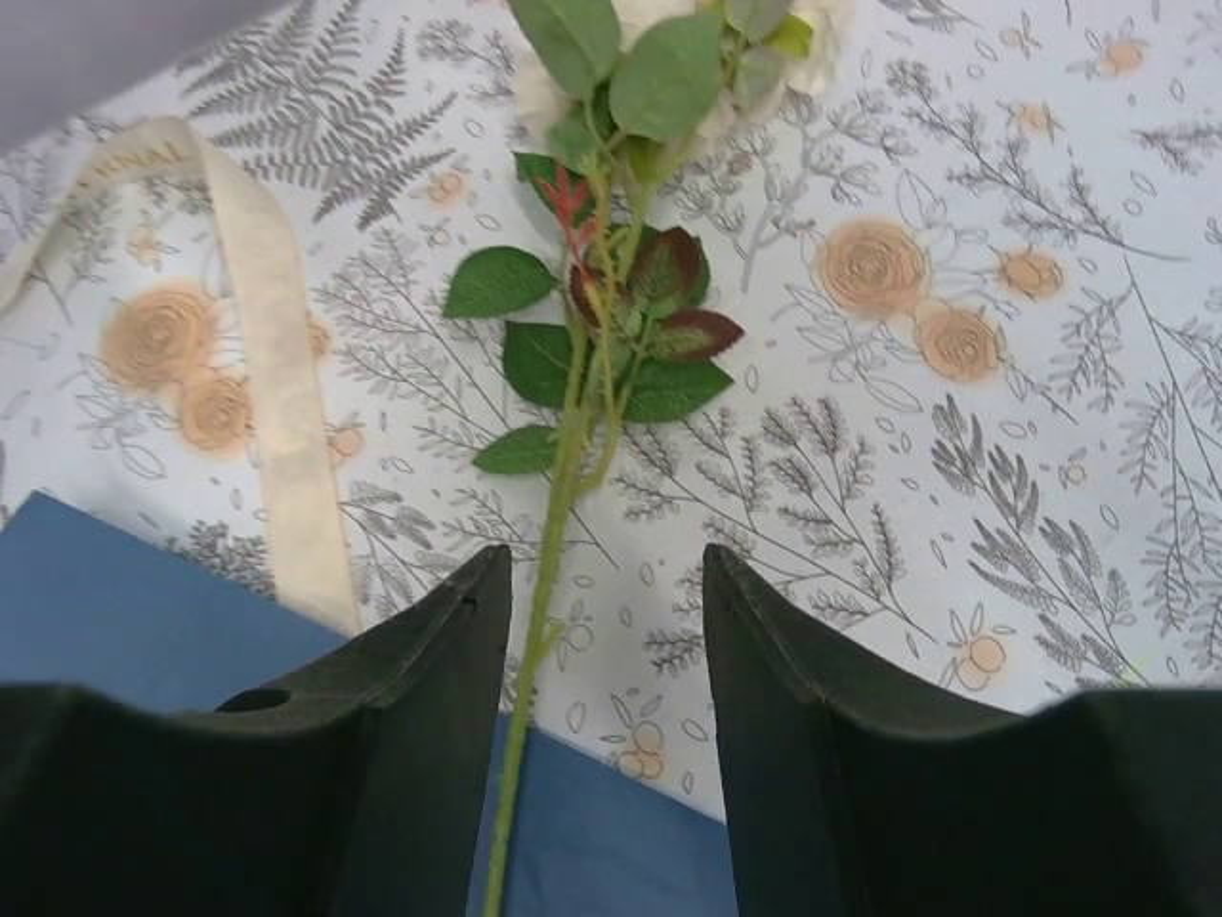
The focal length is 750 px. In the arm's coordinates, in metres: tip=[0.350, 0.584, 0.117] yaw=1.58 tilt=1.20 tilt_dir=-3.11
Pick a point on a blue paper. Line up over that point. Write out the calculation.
Blue paper: at (104, 612)
Where the gripper would land: (628, 623)
Gap right in the image ≈ -0.163 m
Gap up in the image ≈ 0.002 m
Image right, in the arm's axes = (cos(yaw), sin(yaw)) = (cos(1.58), sin(1.58)) = (-0.009, 1.000)
Image up, in the arm's axes = (-sin(yaw), cos(yaw)) = (-1.000, -0.009)
Move = gap right · image right + gap up · image up = -0.163 · (-0.009, 1.000) + 0.002 · (-1.000, -0.009) = (-0.001, -0.163) m
Goal = tip + move = (0.350, 0.584) + (-0.001, -0.163) = (0.349, 0.421) m
Distance to move = √((-0.001)² + (-0.163)²) = 0.163 m
Lined up before the move (within 0.02 m)? 0.163 ≥ 0.02, so no
